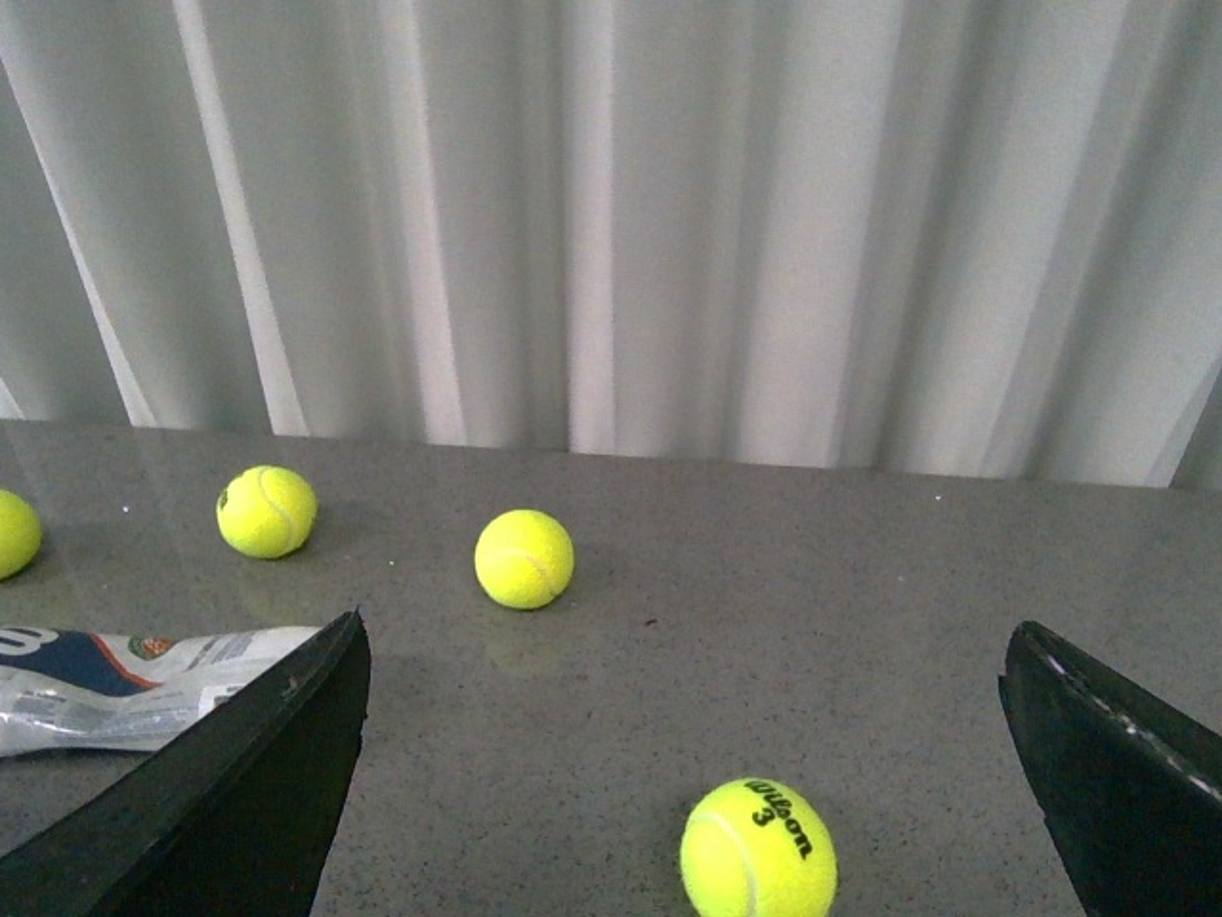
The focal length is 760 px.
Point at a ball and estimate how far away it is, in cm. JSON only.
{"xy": [757, 858], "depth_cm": 31.1}
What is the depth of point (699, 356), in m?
0.680
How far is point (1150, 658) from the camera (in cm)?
50.2
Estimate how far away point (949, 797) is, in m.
0.405
